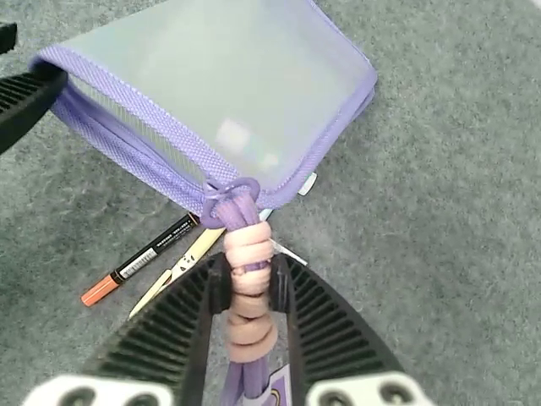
the point at (8,100) distance from lens: 15.4 cm
line length the point at (384,48) to the point at (139,99): 25.4 cm
lens-to-point at (307,258) distance: 30.2 cm
the point at (139,99) depth estimate: 14.9 cm
